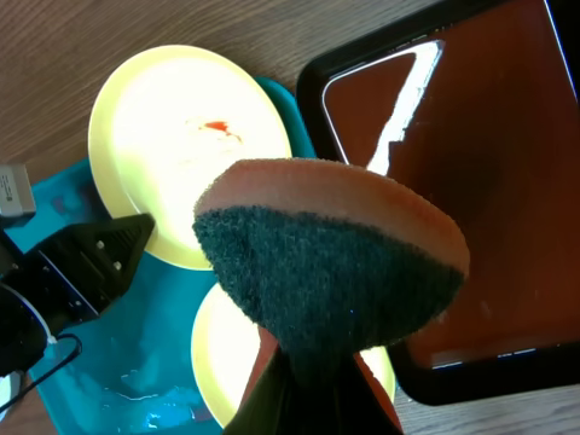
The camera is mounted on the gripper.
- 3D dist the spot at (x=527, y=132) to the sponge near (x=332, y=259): 26.3 centimeters
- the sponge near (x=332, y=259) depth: 6.9 centimeters
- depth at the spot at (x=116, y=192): 36.3 centimeters
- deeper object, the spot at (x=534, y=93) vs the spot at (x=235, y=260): the spot at (x=534, y=93)
